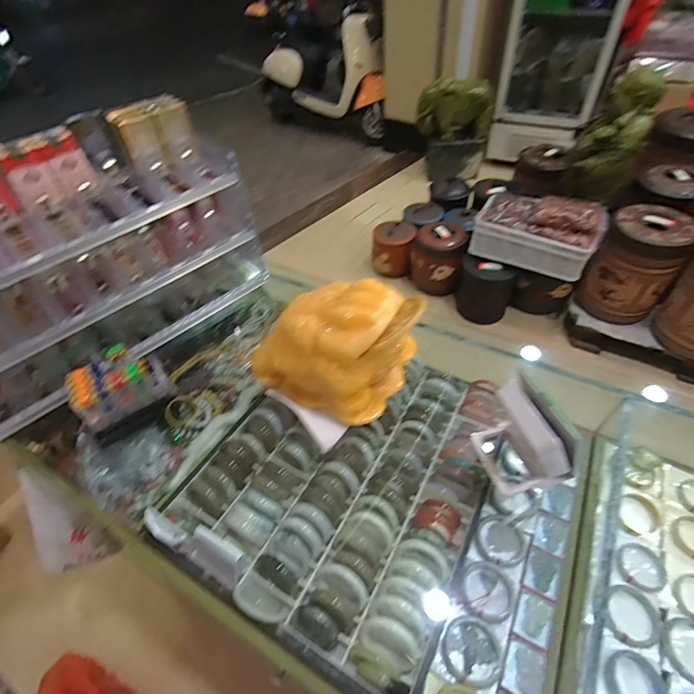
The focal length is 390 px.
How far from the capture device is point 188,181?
745 millimetres

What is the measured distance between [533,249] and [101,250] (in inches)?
64.17

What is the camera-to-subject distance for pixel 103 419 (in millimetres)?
605

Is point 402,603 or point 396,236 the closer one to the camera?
point 402,603

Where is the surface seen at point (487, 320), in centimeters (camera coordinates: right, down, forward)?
(74.6, -14.0, 208.4)

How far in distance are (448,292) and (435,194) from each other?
770 mm

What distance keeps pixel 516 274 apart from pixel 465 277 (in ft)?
0.749

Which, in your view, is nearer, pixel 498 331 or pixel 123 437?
pixel 123 437

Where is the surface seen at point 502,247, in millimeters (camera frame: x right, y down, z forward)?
(703, -448, 1773)

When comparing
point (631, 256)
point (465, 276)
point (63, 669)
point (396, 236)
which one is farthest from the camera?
point (396, 236)

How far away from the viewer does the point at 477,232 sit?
70.53 inches

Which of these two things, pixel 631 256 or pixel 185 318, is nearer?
pixel 185 318

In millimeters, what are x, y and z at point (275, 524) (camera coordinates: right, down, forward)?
(-109, 272, 602)

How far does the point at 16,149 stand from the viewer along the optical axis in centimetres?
61.0

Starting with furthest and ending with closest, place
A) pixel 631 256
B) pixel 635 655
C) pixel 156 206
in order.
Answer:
1. pixel 631 256
2. pixel 156 206
3. pixel 635 655

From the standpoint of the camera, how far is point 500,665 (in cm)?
48.6

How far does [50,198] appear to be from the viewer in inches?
25.64

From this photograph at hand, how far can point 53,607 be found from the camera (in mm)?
1365

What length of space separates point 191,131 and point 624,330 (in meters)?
1.873

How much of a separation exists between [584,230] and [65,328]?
177.1 cm

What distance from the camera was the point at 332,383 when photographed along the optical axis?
0.559 m

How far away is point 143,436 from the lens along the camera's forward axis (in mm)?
683

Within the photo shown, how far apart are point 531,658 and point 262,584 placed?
35.7cm
